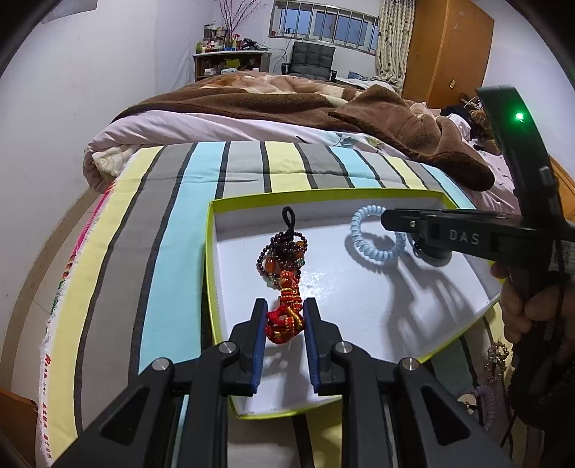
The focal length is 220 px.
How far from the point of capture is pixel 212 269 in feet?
0.436

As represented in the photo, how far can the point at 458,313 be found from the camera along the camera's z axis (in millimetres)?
152

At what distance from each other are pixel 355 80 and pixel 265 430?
261.0cm

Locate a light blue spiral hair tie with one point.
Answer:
[374,238]

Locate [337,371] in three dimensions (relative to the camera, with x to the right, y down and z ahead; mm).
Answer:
(19, 43, 67)

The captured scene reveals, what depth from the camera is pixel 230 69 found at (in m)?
1.636

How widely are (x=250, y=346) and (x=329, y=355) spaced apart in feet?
0.096

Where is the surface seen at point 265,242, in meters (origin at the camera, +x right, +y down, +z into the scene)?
(-0.015, -0.005, 0.183)

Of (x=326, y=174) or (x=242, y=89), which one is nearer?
(x=326, y=174)

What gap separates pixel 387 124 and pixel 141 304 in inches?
27.58

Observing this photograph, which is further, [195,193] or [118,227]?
[195,193]

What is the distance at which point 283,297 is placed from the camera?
0.121 metres

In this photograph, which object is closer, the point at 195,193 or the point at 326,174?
the point at 195,193

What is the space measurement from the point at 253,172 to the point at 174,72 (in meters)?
2.007

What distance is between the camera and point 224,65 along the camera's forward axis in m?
1.699

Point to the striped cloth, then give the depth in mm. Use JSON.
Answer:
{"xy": [173, 223], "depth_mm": 186}

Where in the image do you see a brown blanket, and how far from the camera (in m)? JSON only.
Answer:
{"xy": [288, 101], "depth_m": 0.566}

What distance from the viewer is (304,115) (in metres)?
0.567

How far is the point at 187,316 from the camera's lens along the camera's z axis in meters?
0.134

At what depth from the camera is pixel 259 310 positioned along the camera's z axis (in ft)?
0.337
